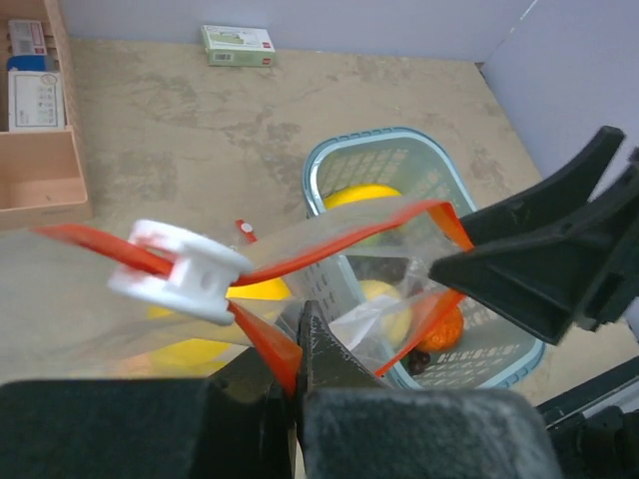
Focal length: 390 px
Between the surface at (514, 294) and the surface at (482, 373), the greater distance from the camera belongs to the surface at (482, 373).
The surface at (514, 294) and the surface at (430, 362) sit about 298 millimeters from each other.
The estimated distance from the surface at (482, 373) to the surface at (334, 187) is 264 millimeters.
In this image, the depth of the surface at (228, 122) is roughly 597 millimeters.
In this photo, of the surface at (334, 187) and the surface at (497, 68), the one closer to the camera is the surface at (334, 187).
The distance between the camera and the surface at (430, 362) comes out to 491 millimeters.
